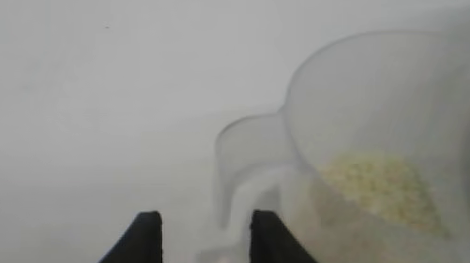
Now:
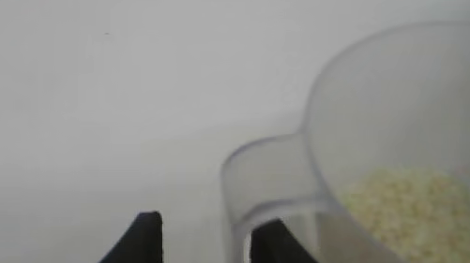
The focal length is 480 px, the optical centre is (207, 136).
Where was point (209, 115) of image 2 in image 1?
[202, 104]
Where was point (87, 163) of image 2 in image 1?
[92, 141]
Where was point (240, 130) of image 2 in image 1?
[229, 118]
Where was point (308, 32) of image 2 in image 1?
[292, 35]
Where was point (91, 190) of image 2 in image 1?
[96, 164]
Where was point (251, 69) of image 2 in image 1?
[241, 66]
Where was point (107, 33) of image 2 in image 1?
[110, 26]
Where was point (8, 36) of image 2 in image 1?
[18, 24]
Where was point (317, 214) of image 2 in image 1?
[293, 192]
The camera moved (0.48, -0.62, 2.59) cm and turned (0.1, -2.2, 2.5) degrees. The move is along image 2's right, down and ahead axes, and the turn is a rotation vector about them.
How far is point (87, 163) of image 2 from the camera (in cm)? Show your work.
Same point in image 1: (92, 141)
Lens distortion: small
With the camera's turn undone = (92, 141) rotated by (-0.1, 2.2, -2.5) degrees = (112, 146)
Disparity in x = 112 - 87 = 25 px
Pixels from centre = 112 - 207 = -95 px
Depth = (focal length × move right - pixels from centre × move ahead) / disparity = (480 × 0.48 - (-95) × 2.59) / 25 = (230.4 - (-246.05)) / 25 = 476.45 / 25 = 19.1 cm
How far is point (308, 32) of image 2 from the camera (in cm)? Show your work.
Same point in image 1: (292, 35)
Lens distortion: small
With the camera's turn undone = (292, 35) rotated by (-0.1, 2.2, -2.5) degrees = (307, 31)
Disparity in x = 307 - 308 = -1 px, too small to triangulate
Depth by eye ≈ 25.2 cm
